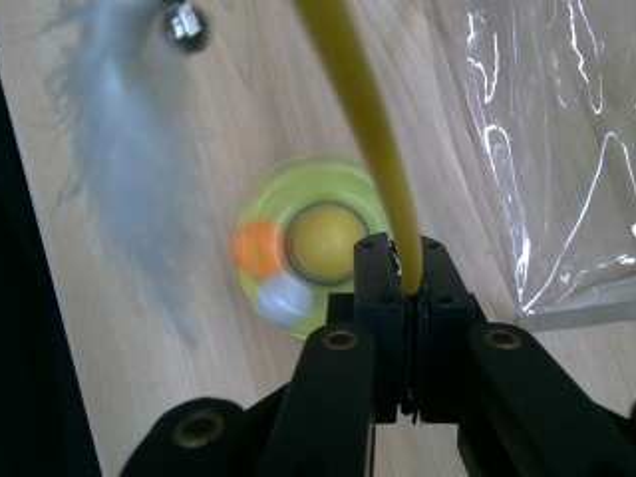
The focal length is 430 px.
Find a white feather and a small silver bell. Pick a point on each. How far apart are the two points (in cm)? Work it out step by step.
White feather: pixel (124, 90), depth ~ 24.3 cm
Small silver bell: pixel (183, 24), depth ~ 25.0 cm
Gap across the image ~ 5.1 cm
Depth gap = 25.0 - 24.3 = 0.7 cm
Straight-line distance = sqrt(gap across the image**2 + depth gap**2) = sqrt(5.1**2 + 0.7**2) = 5.1 cm
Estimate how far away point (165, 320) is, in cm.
23.3
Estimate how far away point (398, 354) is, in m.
0.080
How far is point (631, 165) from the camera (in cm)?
28.4
